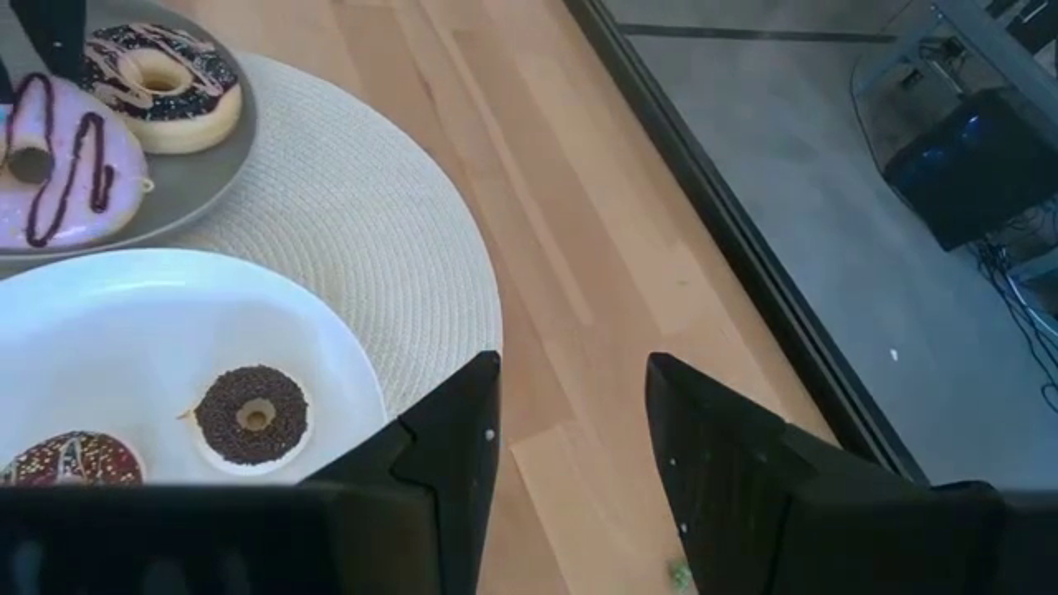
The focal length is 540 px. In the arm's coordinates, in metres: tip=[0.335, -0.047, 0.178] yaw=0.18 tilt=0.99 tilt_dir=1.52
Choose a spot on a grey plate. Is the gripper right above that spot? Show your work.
Grey plate: at (192, 176)
Spot straight below the gripper: (420, 537)
Gap right in the image ~ -0.151 m
Gap up in the image ~ 0.174 m
Image right, in the arm's axes = (cos(yaw), sin(yaw)) = (cos(0.18), sin(0.18)) = (0.984, 0.179)
Image up, in the arm's axes = (-sin(yaw), cos(yaw)) = (-0.179, 0.984)
Move = gap right * image right + gap up * image up = -0.151 * (0.984, 0.179) + 0.174 * (-0.179, 0.984) = (-0.180, 0.144) m
New position = tip + move = (0.335, -0.047) + (-0.180, 0.144) = (0.155, 0.097) m
Length of the move = sqrt((-0.180)**2 + 0.144**2) = 0.231 m
Lined up (within 0.02 m)? 0.231 >= 0.02, so no
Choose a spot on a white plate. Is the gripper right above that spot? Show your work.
White plate: at (129, 323)
Spot straight below the gripper: (420, 537)
Gap right in the image ~ -0.151 m
Gap up in the image ~ 0.083 m
Image right, in the arm's axes = (cos(yaw), sin(yaw)) = (cos(0.18), sin(0.18)) = (0.984, 0.179)
Image up, in the arm's axes = (-sin(yaw), cos(yaw)) = (-0.179, 0.984)
Move = gap right * image right + gap up * image up = -0.151 * (0.984, 0.179) + 0.083 * (-0.179, 0.984) = (-0.163, 0.055) m
New position = tip + move = (0.335, -0.047) + (-0.163, 0.055) = (0.172, 0.008) m
Length of the move = sqrt((-0.163)**2 + 0.055**2) = 0.172 m
Lined up (within 0.02 m)? 0.172 >= 0.02, so no
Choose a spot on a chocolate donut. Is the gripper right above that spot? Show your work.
Chocolate donut: at (252, 412)
Spot straight below the gripper: (420, 537)
Gap right in the image ~ -0.086 m
Gap up in the image ~ 0.043 m
Image right, in the arm's axes = (cos(yaw), sin(yaw)) = (cos(0.18), sin(0.18)) = (0.984, 0.179)
Image up, in the arm's axes = (-sin(yaw), cos(yaw)) = (-0.179, 0.984)
Move = gap right * image right + gap up * image up = -0.086 * (0.984, 0.179) + 0.043 * (-0.179, 0.984) = (-0.092, 0.027) m
New position = tip + move = (0.335, -0.047) + (-0.092, 0.027) = (0.243, -0.020) m
Length of the move = sqrt((-0.092)**2 + 0.027**2) = 0.096 m
Lined up (within 0.02 m)? 0.096 >= 0.02, so no
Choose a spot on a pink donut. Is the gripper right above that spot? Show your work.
Pink donut: at (60, 214)
Spot straight below the gripper: (420, 537)
Gap right in the image ~ -0.183 m
Gap up in the image ~ 0.117 m
Image right, in the arm's axes = (cos(yaw), sin(yaw)) = (cos(0.18), sin(0.18)) = (0.984, 0.179)
Image up, in the arm's axes = (-sin(yaw), cos(yaw)) = (-0.179, 0.984)
Move = gap right * image right + gap up * image up = -0.183 * (0.984, 0.179) + 0.117 * (-0.179, 0.984) = (-0.201, 0.082) m
New position = tip + move = (0.335, -0.047) + (-0.201, 0.082) = (0.134, 0.035) m
Length of the move = sqrt((-0.201)**2 + 0.082**2) = 0.217 m
Lined up (within 0.02 m)? 0.217 >= 0.02, so no
